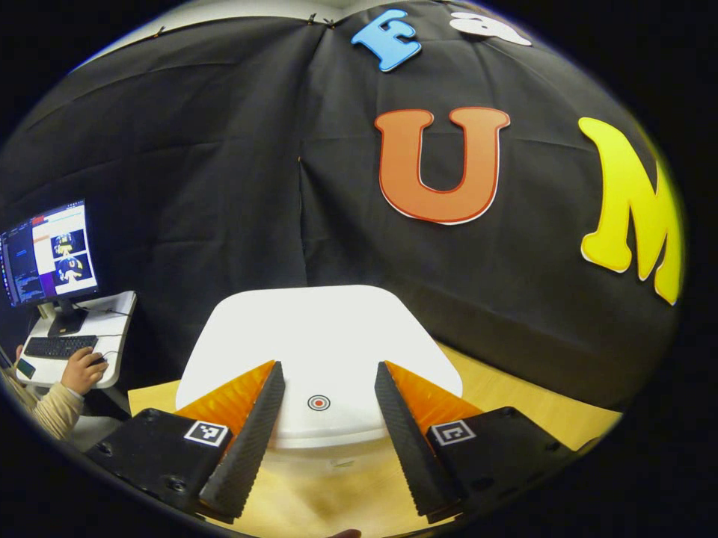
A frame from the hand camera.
<question>distance from camera to the point at (486, 276), in cm? A rough figure will do.</question>
<answer>Roughly 42 centimetres from the viewpoint.</answer>
<question>Tell which is farther away: the point at (209, 215) or the point at (450, 350).</question>
<answer>The point at (209, 215) is more distant.</answer>
<question>Find the real distance, not the image one, between the point at (199, 278) and the point at (209, 215). I need it in cm. A rough figure will do.</question>
<answer>Just about 24 centimetres.</answer>
